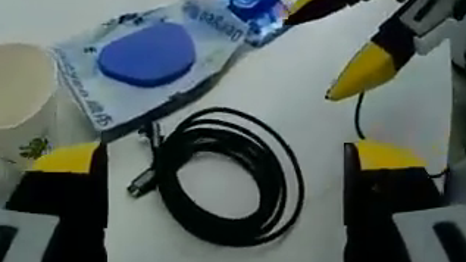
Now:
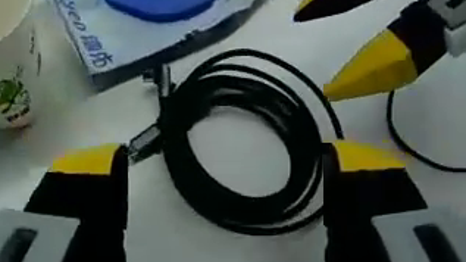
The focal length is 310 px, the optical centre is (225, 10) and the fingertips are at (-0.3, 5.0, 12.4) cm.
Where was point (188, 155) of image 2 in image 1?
[178, 189]
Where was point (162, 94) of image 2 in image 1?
[154, 145]
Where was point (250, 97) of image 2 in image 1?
[225, 144]
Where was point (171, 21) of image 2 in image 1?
[156, 85]
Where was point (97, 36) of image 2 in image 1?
[98, 100]
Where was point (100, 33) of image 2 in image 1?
[100, 98]
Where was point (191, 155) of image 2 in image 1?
[180, 189]
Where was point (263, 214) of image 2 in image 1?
[243, 231]
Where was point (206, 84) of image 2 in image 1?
[189, 135]
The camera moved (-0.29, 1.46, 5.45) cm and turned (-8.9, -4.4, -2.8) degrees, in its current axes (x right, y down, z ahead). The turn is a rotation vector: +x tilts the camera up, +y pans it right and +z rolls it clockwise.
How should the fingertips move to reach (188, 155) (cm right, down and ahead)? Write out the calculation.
Match in image 1: (178, 189)
Lens distortion: too large to triangulate
Depth ≈ 15.0 cm
Right of the camera ≈ -2.0 cm
Down from the camera ≈ 7.6 cm
Offset = (right, down, depth) - fingertips = (-2.0, 7.6, 15.0) - (-0.3, 5.0, 12.4) = (-1.7, 2.6, 2.6) cm
Between the fingers? no
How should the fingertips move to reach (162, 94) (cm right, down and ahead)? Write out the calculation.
Match in image 1: (154, 145)
Lens distortion: too large to triangulate
Depth ≈ 17.9 cm
Right of the camera ≈ -3.8 cm
Down from the camera ≈ 5.1 cm
Offset = (right, down, depth) - fingertips = (-3.8, 5.1, 17.9) - (-0.3, 5.0, 12.4) = (-3.5, 0.1, 5.5) cm
Between the fingers? no
